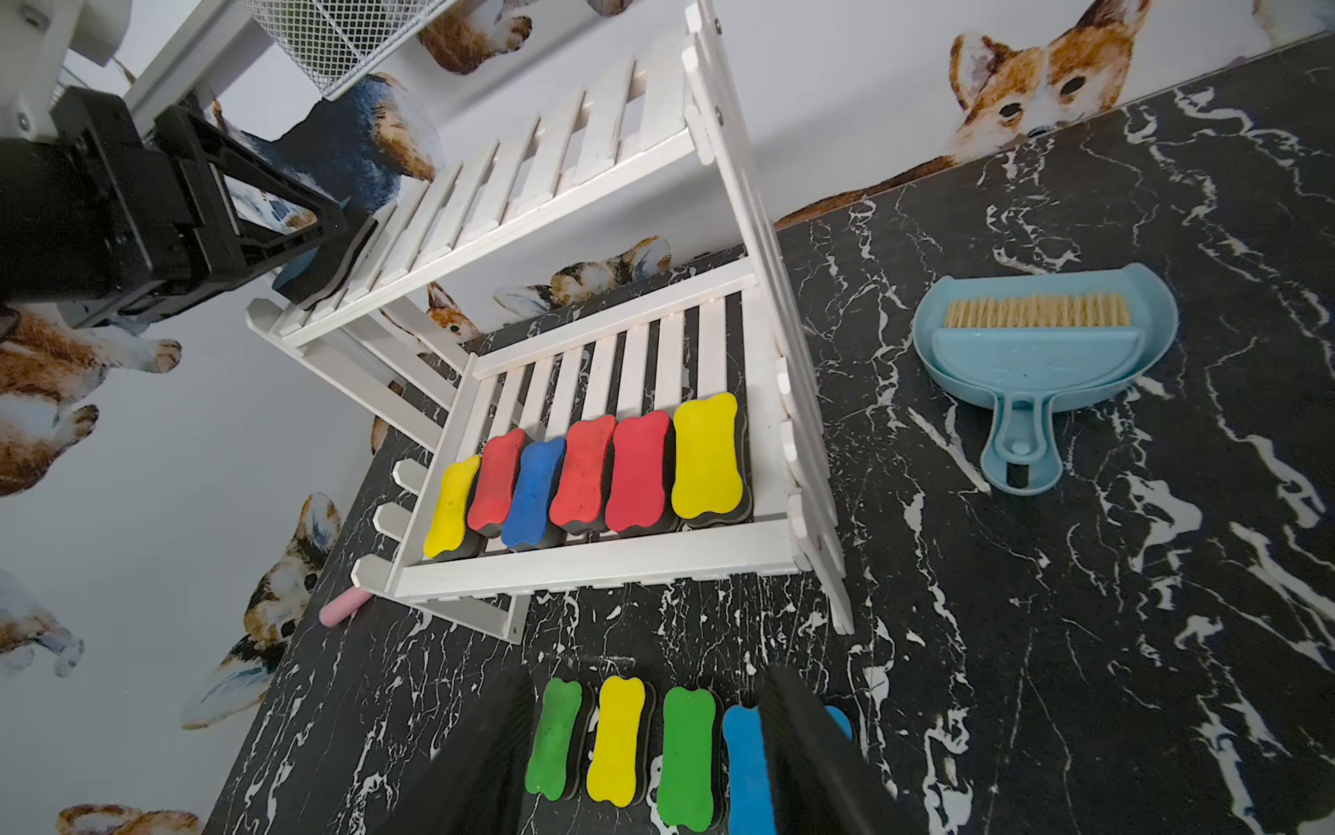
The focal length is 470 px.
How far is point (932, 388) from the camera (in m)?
0.371
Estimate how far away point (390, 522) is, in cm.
34.5
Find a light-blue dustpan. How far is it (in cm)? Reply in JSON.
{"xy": [1026, 372], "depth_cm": 32.3}
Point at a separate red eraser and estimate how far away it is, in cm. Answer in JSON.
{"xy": [498, 474], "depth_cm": 32.6}
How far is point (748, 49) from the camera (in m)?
0.452
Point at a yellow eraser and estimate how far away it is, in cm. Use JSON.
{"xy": [447, 531], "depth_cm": 32.1}
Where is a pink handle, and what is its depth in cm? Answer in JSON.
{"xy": [345, 604], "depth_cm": 55.3}
